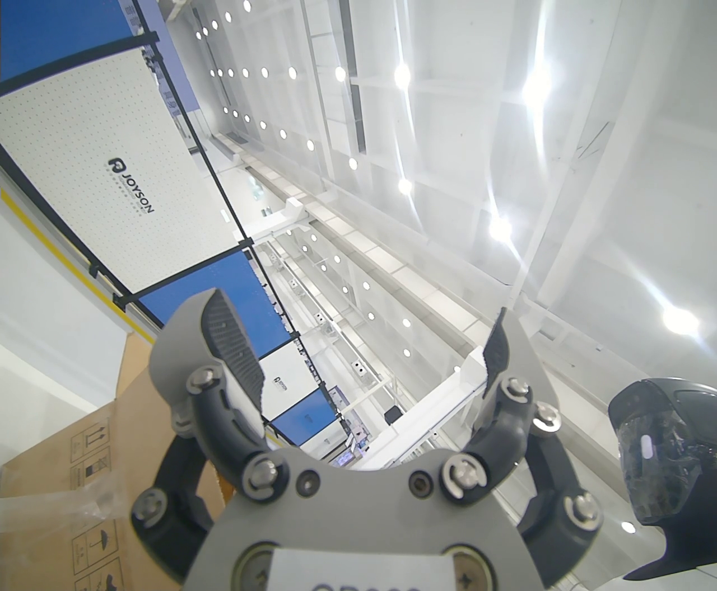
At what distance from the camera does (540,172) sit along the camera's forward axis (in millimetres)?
3954

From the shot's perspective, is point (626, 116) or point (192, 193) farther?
point (626, 116)

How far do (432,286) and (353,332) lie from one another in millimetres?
3341

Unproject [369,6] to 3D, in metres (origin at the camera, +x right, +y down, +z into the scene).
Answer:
(0.044, -5.070, 4.359)

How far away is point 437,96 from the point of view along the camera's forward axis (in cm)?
449.5

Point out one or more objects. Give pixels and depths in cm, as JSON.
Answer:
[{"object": "ceiling", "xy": [447, 141], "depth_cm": 482.5}]

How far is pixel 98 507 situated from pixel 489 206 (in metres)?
5.611

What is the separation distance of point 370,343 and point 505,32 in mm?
7798

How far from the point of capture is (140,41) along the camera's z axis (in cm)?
140.2

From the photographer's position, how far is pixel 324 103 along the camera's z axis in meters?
6.529

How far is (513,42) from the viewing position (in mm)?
3269

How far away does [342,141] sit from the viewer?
269.71 inches

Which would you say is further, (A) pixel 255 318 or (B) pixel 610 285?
(B) pixel 610 285

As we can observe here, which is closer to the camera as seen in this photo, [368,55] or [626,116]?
[626,116]

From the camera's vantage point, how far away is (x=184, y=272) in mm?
2311

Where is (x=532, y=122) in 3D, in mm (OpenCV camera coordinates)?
(2376, -2482, 3680)

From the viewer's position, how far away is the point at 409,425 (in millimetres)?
6057

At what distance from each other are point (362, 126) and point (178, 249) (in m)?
5.600
